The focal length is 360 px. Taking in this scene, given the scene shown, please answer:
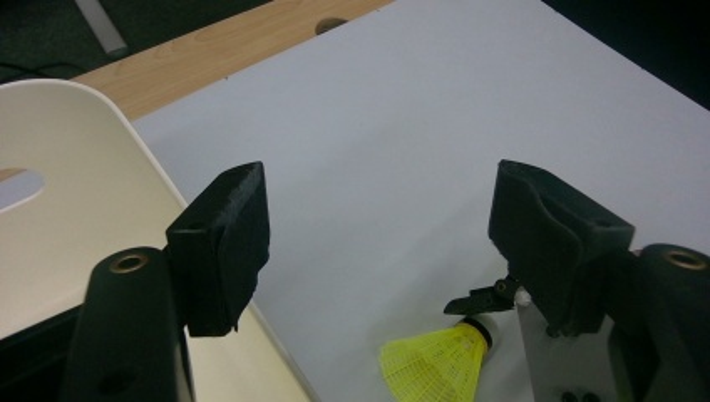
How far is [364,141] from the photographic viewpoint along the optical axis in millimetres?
337

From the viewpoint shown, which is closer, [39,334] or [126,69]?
[39,334]

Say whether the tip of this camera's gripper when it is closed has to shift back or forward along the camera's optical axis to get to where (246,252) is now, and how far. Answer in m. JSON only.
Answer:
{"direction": "back", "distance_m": 0.020}

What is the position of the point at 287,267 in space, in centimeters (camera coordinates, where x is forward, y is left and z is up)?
(27.3, 5.1, -4.9)

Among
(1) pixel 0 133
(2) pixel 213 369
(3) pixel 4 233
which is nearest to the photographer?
(1) pixel 0 133

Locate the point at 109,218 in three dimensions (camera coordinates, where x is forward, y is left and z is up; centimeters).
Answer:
(21.7, 14.8, -1.0)

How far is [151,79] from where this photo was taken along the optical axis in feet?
1.207

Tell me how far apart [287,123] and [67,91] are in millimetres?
199

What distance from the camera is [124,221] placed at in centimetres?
22.6

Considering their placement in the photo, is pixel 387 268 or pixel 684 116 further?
pixel 684 116

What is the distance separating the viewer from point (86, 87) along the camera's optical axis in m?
0.146

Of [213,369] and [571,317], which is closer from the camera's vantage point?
[571,317]

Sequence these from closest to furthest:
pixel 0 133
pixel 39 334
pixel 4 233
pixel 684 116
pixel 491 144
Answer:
1. pixel 39 334
2. pixel 0 133
3. pixel 4 233
4. pixel 491 144
5. pixel 684 116

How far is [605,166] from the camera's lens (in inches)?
14.16

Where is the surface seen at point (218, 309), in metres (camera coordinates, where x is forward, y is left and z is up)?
(0.075, 0.028, -0.022)

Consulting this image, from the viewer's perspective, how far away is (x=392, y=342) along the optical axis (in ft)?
0.824

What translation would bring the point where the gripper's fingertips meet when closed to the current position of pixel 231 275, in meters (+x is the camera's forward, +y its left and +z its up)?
(-0.029, 0.031, -0.021)

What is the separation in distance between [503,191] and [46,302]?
0.920 feet

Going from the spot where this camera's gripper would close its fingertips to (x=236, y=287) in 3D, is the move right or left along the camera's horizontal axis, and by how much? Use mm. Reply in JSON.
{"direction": "left", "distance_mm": 31}

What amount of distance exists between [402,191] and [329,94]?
12.6cm

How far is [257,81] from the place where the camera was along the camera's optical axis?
35.8cm

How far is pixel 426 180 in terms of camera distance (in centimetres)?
32.5

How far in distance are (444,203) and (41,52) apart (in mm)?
1523

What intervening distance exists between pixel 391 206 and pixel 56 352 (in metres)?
0.259

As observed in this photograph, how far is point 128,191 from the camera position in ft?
0.681

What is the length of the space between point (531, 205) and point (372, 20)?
1.309 feet

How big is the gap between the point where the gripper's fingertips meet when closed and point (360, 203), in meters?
0.199
